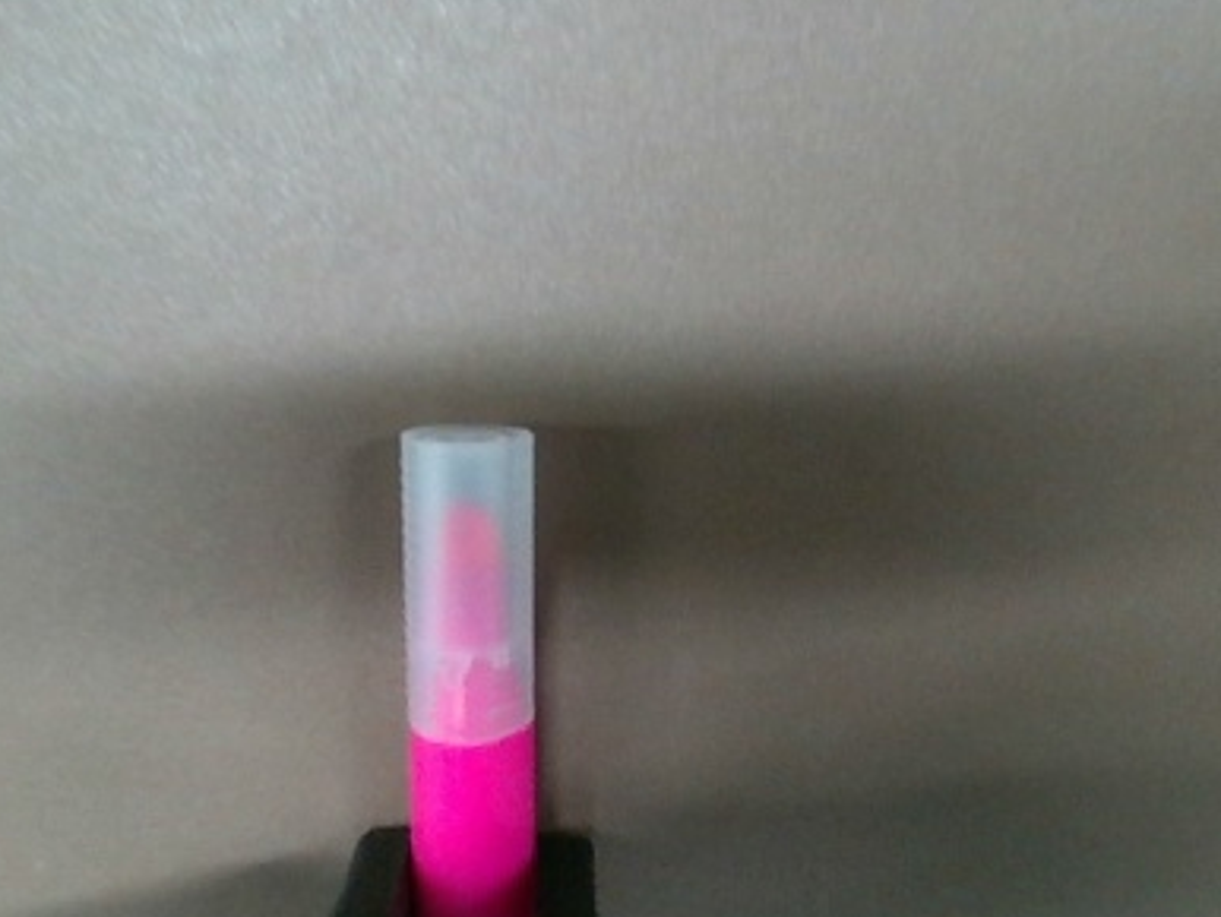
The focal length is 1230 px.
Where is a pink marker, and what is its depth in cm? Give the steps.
Location: (463, 472)
Opposite edges: (412, 810), (536, 808)
Span in the image = √((536 - 412)² + (810 - 808)²) = 124 px
Physical span ≈ 1.4 cm
Distance = focal length × physical span / span in the image = 1230 × 1.4 / 124 = 13.9 cm
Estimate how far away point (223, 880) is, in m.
0.153
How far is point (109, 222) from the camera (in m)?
0.140
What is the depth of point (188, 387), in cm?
14.3
